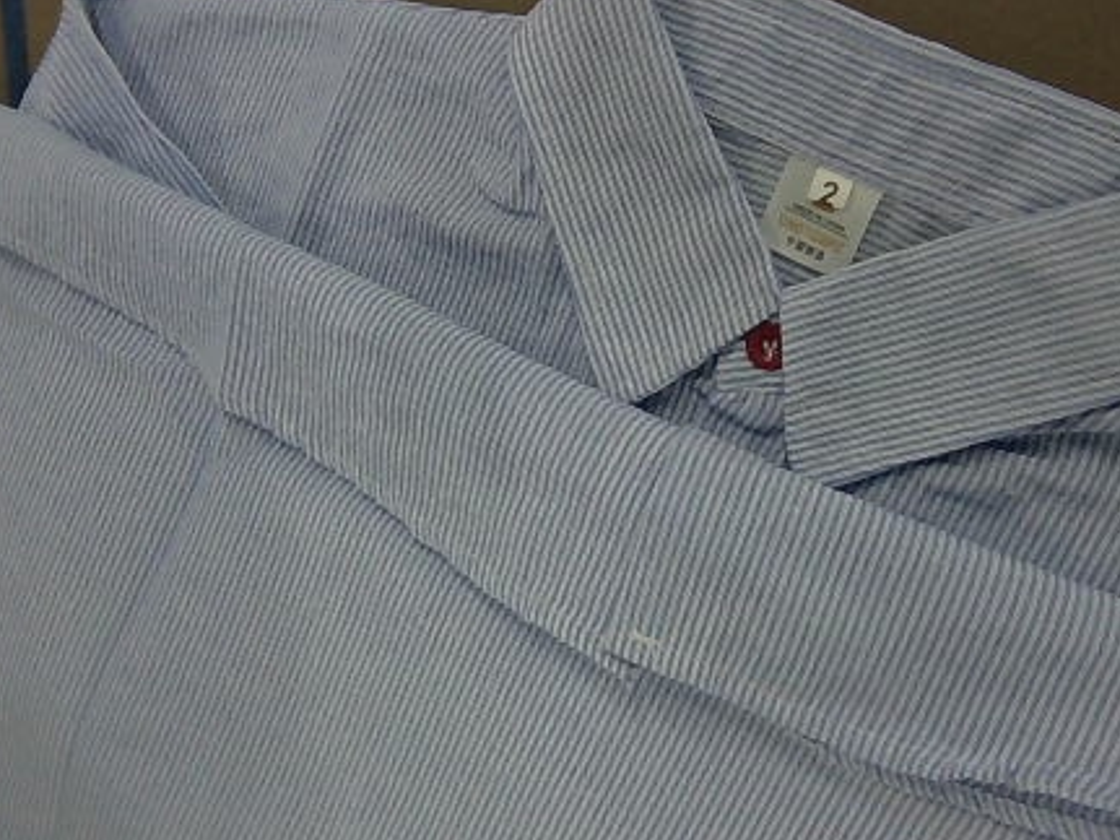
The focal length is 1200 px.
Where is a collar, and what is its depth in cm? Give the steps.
Position in the image: (1071, 292)
Endpoints: (784, 402), (927, 41)
Span in the image = √((927 - 784)² + (402 - 41)²) = 388 px
Real span ≈ 9.3 cm
Depth = focal length · real span / span in the image = 1200 · 9.3 / 388 = 28.8 cm
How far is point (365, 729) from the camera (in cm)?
35.0
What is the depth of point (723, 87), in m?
0.307
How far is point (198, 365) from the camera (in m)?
0.356
